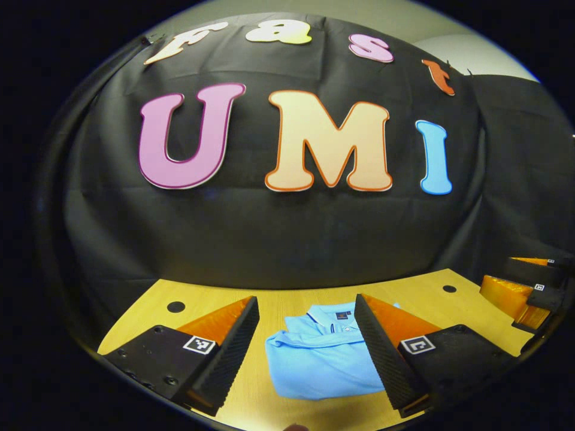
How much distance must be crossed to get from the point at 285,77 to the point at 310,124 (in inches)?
7.65

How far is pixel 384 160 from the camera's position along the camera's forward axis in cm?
43.8

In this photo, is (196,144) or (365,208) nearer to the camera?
(196,144)

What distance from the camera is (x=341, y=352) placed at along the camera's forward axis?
25.5cm

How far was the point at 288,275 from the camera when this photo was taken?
49.4cm

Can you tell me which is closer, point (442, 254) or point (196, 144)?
point (196, 144)

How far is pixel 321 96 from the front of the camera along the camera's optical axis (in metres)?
0.409

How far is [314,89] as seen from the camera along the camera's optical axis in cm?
40.6

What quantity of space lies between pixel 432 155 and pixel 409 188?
16.2 centimetres

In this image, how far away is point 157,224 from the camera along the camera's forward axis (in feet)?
1.397

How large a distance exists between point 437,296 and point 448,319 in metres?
0.118

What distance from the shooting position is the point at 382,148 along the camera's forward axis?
1.417ft

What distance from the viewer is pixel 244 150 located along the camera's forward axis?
407 millimetres

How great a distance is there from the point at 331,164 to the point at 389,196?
7.45 inches

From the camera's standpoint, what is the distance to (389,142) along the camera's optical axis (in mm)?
431

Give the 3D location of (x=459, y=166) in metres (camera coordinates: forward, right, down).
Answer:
(0.458, 0.611, -0.208)

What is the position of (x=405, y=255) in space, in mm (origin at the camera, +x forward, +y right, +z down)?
(510, 371, 144)

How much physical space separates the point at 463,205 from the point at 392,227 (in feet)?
1.234

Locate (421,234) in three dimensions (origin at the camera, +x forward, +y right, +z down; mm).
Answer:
(497, 424, 68)

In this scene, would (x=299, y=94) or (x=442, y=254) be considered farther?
(x=442, y=254)

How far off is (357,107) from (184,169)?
1.563 feet
